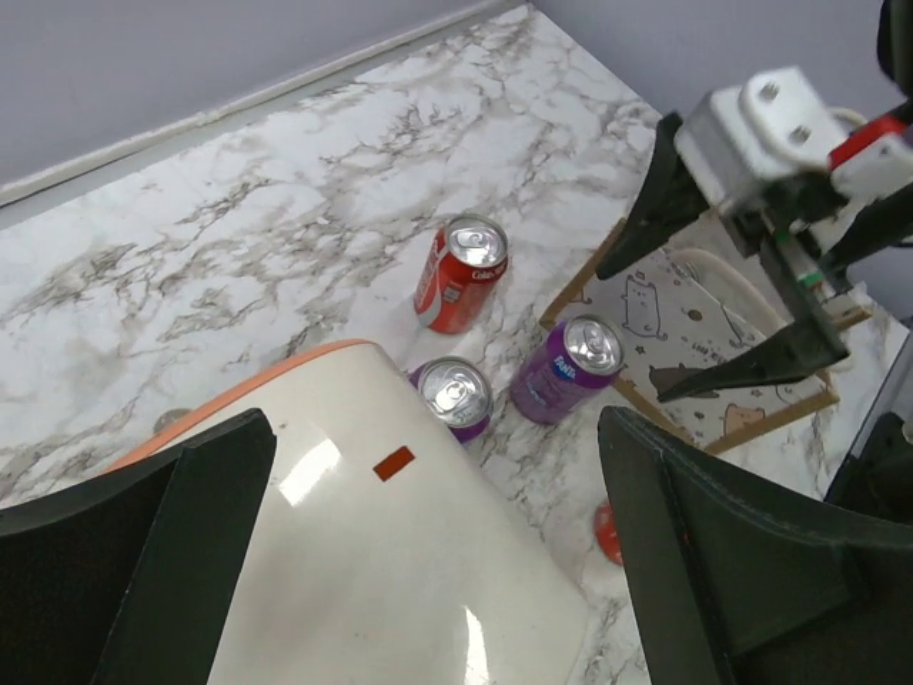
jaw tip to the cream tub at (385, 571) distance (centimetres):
8.7
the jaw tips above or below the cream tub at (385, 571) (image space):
above
